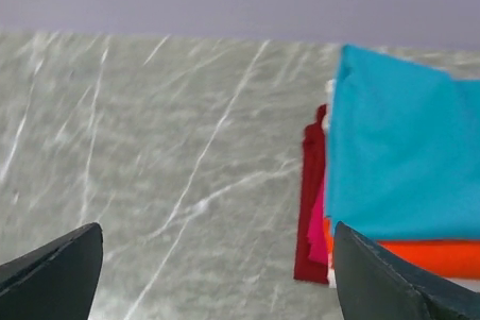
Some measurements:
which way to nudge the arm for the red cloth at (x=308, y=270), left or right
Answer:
right
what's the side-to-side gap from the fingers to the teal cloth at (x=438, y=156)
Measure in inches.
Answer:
7.2 inches right
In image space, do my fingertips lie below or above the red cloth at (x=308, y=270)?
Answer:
above
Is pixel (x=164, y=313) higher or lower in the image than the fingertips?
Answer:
lower
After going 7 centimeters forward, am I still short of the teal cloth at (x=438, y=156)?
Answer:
yes
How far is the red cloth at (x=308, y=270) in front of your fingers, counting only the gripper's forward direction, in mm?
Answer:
120 millimeters
